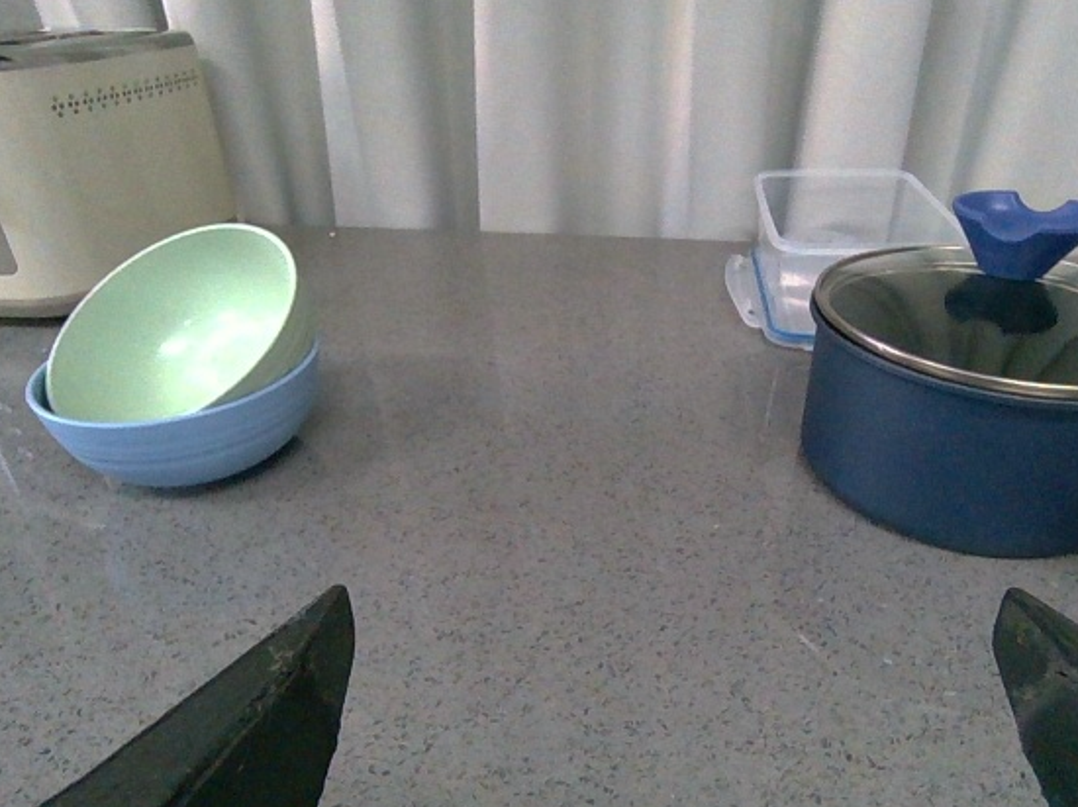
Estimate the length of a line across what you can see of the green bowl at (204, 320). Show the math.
Actual span ≈ 13.5 cm
Edges: (48, 369), (301, 285)
Span in the image = √((301 − 48)² + (369 − 285)²) = 267 px
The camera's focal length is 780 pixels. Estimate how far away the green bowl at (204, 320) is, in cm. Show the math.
Depth = focal length × actual span ÷ span in the image = 780 × 13.5 ÷ 267 = 39.4 cm
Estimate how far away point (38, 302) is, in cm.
55.7
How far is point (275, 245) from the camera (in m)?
0.397
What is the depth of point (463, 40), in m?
0.707
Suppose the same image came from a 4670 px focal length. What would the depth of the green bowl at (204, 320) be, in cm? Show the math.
Depth = focal length × actual span ÷ span in the image = 4670 × 13.5 ÷ 267 = 236.1 cm
